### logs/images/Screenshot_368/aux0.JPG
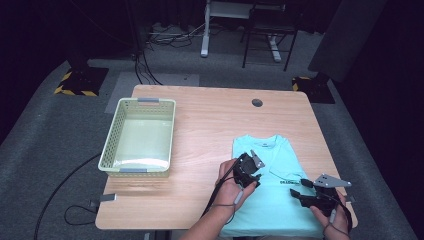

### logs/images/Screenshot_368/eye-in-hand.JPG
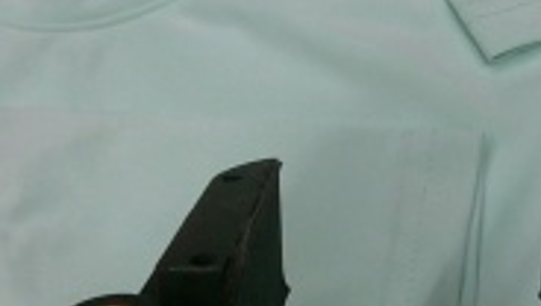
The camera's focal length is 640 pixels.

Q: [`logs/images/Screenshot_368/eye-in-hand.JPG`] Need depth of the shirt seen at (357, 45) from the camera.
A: 0.182 m.
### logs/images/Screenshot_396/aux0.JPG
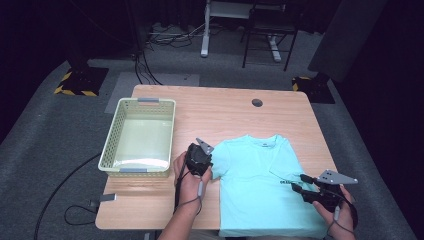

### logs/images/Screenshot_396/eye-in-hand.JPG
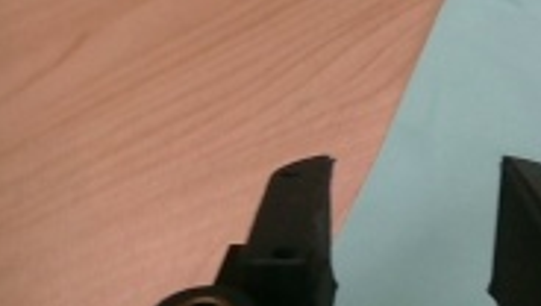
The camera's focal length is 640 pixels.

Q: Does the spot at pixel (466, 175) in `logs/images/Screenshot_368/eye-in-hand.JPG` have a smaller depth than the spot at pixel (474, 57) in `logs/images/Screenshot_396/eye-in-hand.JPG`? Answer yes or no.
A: Yes.
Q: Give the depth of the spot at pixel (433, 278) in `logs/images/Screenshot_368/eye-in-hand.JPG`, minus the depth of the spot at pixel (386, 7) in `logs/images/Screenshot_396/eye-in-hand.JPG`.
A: -0.063 m.
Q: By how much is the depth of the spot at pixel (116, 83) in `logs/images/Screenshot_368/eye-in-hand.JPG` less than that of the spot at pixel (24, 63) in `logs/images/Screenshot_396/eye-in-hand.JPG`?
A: 0.036 m.
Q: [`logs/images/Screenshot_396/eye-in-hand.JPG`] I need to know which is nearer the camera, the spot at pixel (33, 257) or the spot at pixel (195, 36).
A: The spot at pixel (33, 257).
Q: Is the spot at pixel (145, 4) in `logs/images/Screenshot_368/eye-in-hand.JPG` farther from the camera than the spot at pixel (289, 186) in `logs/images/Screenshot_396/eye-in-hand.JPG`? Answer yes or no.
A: Yes.
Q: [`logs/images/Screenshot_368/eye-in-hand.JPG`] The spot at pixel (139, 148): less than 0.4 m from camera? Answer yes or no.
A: Yes.
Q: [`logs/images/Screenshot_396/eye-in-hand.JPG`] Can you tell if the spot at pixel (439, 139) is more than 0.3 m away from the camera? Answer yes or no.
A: No.
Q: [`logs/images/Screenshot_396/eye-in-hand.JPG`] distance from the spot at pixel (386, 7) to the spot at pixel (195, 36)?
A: 0.063 m.
